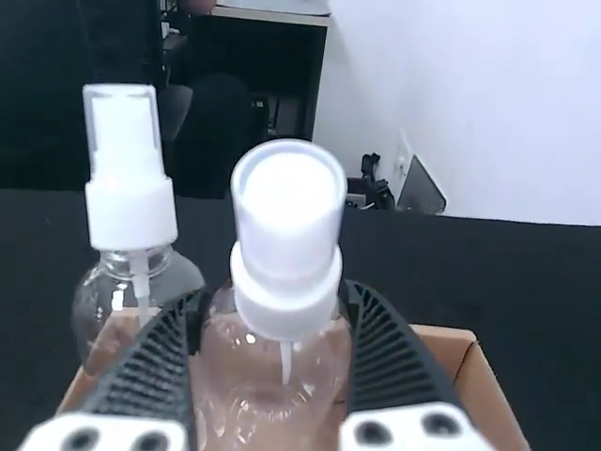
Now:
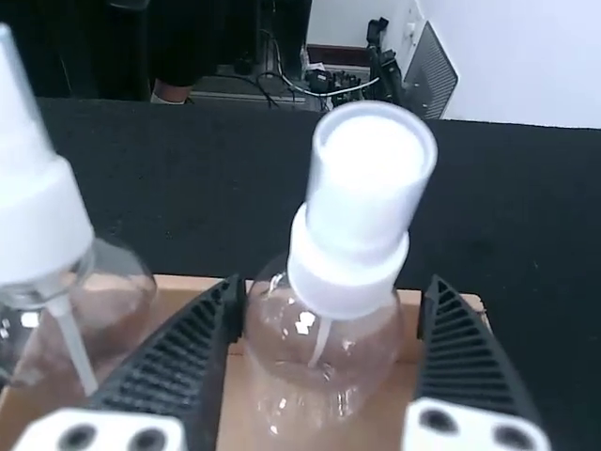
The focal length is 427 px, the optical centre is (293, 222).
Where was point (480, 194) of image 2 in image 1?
[467, 272]
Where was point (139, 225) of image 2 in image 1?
hidden
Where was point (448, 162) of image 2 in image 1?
[437, 246]
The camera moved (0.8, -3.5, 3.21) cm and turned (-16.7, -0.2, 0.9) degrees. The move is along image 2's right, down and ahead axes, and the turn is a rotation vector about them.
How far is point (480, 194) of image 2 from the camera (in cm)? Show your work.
Match in image 1: (467, 272)
Lens distortion: small
Corrected for the turn = (467, 272) rotated by (16.7, 0.2, -0.9) degrees = (470, 144)
Parallax in y = 144 - 194 = -50 px
Pixels from centre = 144 - 222 = -78 px
Depth = (focal length × move down - pixels from centre × move ahead) / parallax = (427 × (-3.5) - (-78) × 3.21) / (-50) = (-1494.5 - (-250.38)) / (-50) = -1244.12 / (-50) = 24.9 cm
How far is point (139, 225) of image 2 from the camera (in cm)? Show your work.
Match in image 1: hidden, so can't triangulate
Estimated depth ≈ 21.8 cm
